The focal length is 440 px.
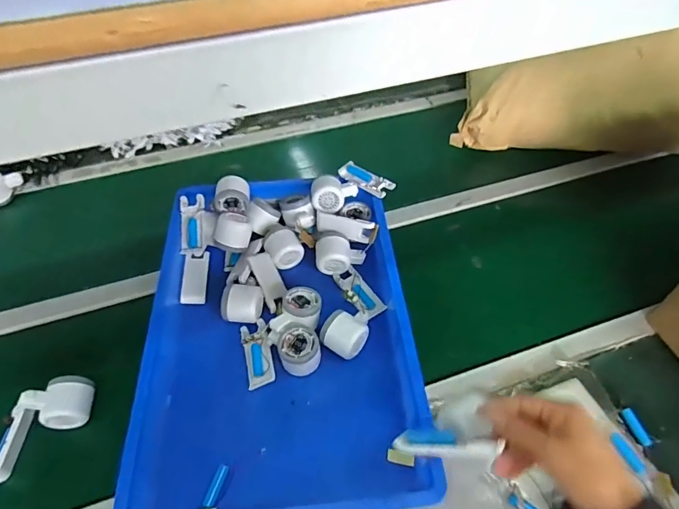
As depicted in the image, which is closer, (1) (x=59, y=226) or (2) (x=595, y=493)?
(2) (x=595, y=493)

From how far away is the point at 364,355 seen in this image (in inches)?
25.28

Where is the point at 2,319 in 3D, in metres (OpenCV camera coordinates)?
(-0.544, 0.106, 0.709)

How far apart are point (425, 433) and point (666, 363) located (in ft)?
1.45

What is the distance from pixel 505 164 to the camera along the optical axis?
94.8 centimetres

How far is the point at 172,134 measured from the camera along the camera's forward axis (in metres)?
0.98

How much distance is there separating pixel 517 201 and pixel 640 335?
0.29 metres

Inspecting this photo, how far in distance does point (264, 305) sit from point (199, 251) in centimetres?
16.6

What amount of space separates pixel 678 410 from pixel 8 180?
120.9 cm

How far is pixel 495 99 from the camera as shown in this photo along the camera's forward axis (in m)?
0.87

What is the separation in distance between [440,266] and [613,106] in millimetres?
466

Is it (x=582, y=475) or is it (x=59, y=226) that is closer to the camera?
(x=582, y=475)

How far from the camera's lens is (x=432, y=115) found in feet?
3.44

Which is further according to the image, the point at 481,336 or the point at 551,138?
the point at 551,138

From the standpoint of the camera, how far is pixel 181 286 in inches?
28.22

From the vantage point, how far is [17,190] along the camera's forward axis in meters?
0.88

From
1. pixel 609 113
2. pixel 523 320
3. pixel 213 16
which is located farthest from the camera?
pixel 609 113

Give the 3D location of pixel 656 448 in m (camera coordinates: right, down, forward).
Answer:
(0.418, 0.256, 0.578)

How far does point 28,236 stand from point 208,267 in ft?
1.20

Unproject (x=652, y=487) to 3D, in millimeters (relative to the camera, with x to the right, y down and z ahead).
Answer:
(387, 288, 543)

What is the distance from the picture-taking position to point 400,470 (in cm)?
54.5

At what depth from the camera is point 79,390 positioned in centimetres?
59.5

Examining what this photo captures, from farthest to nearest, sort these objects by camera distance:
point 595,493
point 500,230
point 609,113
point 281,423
point 609,113 → point 500,230 → point 281,423 → point 595,493
